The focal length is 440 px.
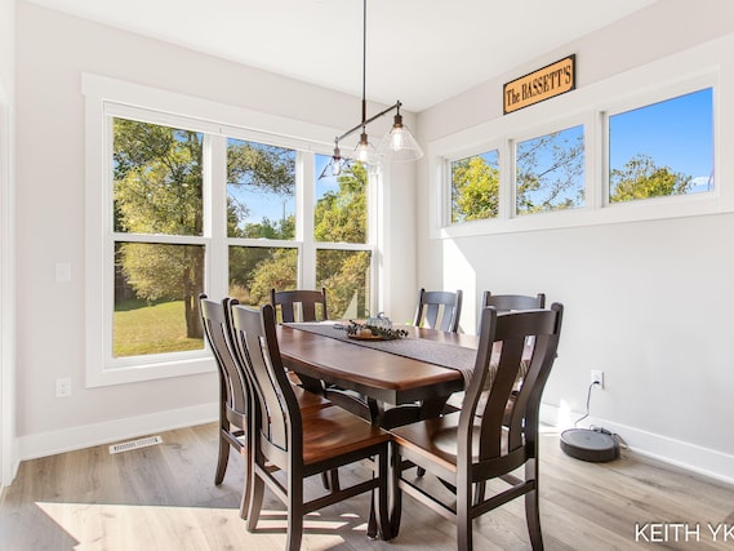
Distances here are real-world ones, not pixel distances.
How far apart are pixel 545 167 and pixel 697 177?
1.03 metres

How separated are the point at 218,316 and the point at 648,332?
2.43 metres

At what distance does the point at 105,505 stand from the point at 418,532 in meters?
1.47

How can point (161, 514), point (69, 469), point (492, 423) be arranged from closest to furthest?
1. point (492, 423)
2. point (161, 514)
3. point (69, 469)

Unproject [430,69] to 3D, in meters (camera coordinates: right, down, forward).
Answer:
(0.50, -1.61, 3.44)

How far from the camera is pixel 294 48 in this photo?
316 centimetres

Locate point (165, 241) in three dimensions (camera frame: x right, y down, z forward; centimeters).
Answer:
(-142, -24, 320)

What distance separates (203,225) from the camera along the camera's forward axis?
337 cm

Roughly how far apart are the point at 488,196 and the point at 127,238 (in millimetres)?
2777

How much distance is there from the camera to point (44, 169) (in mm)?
2730

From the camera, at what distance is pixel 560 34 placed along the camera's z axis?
289 cm

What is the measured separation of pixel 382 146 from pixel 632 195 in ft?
5.46

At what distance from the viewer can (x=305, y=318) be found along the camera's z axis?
10.6 ft

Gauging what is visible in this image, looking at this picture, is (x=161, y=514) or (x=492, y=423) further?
(x=161, y=514)

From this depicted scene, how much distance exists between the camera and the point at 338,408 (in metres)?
2.07

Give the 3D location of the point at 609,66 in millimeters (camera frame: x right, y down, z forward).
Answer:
(1556, -1339, 2777)

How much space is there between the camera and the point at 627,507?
6.63ft

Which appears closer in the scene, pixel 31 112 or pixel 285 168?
pixel 31 112

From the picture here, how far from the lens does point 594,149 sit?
2929 millimetres

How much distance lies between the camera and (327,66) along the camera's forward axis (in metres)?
3.42

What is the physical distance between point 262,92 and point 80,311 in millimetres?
2037

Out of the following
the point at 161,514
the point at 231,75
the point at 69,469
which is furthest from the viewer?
the point at 231,75

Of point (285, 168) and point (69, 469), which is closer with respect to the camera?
point (69, 469)
